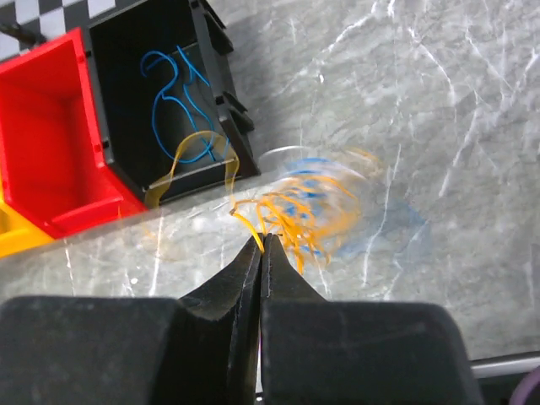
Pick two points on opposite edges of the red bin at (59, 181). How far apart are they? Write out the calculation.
True size ≈ 18.0 cm
Edge pixels: (21, 56), (84, 228)
Size in the image = sqrt((84 - 21)^2 + (228 - 56)^2) = 183 px
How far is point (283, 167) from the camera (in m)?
0.327
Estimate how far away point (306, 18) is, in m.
0.332
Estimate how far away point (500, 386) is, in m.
0.260
